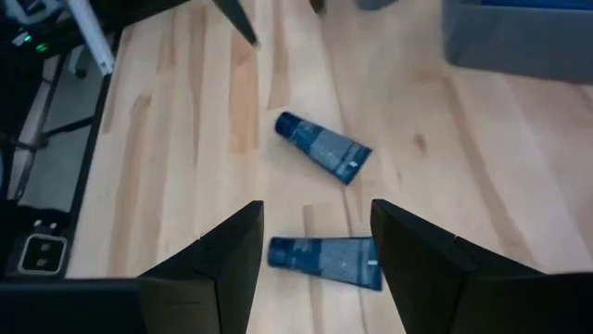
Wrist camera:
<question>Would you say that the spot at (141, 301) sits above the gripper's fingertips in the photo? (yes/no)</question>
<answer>no</answer>
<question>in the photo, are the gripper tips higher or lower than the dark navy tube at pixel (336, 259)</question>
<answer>higher</answer>
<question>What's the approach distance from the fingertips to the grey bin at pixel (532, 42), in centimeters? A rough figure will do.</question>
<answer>about 17cm</answer>
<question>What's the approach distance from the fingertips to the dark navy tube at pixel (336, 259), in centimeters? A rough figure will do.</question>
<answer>about 12cm</answer>
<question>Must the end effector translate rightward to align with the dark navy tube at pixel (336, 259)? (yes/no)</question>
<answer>yes</answer>
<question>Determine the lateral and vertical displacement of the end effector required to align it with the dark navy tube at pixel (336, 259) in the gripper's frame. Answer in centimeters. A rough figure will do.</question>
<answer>3cm to the right and 11cm down</answer>
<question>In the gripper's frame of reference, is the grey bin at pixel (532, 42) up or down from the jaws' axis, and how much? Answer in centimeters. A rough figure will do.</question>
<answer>6cm up</answer>
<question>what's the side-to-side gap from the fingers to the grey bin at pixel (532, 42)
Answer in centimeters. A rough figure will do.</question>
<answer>19cm to the right</answer>
